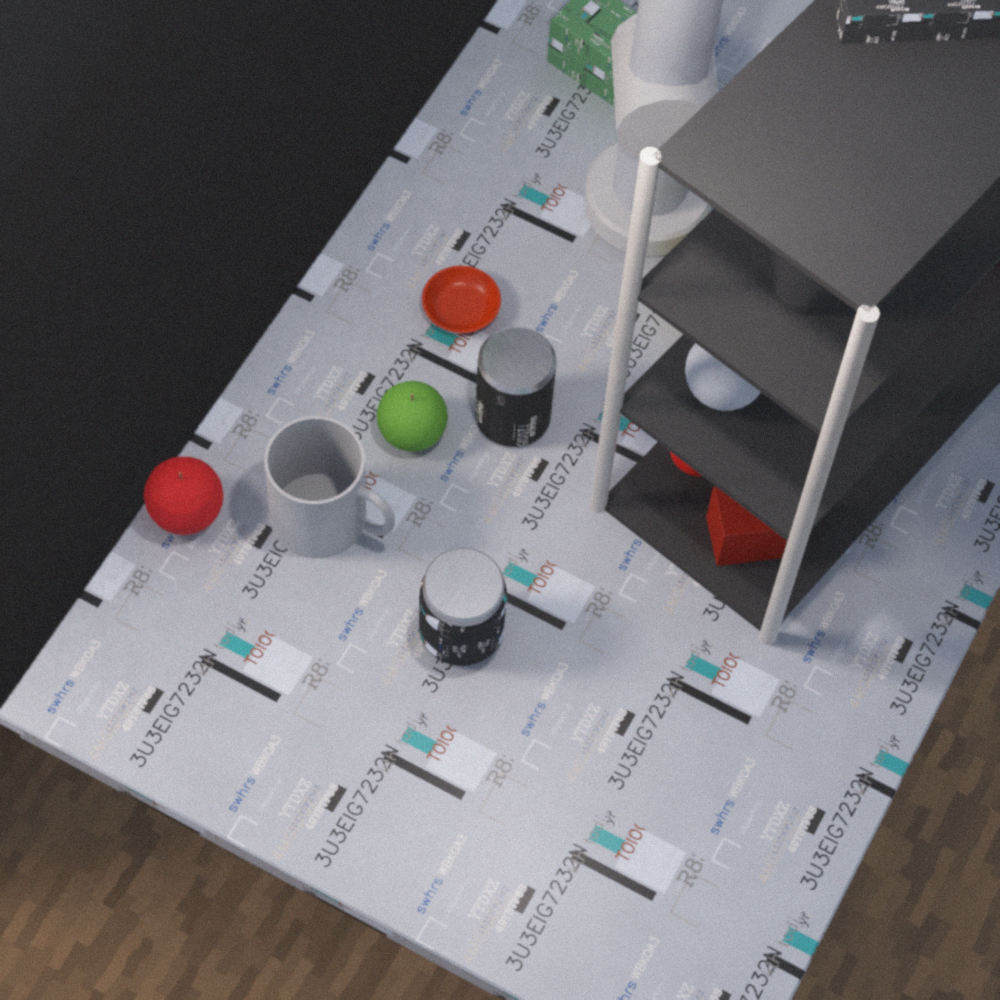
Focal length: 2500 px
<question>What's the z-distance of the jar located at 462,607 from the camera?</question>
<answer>It's about 7.3 feet away.</answer>
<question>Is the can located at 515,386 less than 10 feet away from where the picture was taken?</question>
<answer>Yes</answer>
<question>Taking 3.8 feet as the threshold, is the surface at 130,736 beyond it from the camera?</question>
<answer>Yes</answer>
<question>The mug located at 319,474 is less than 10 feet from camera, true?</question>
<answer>Yes</answer>
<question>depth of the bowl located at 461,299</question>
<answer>About 8.2 feet.</answer>
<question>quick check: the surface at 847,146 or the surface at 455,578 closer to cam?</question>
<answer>The nearer one is the surface at 847,146.</answer>
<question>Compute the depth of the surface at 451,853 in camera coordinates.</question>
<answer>Estimated at 7.3 feet.</answer>
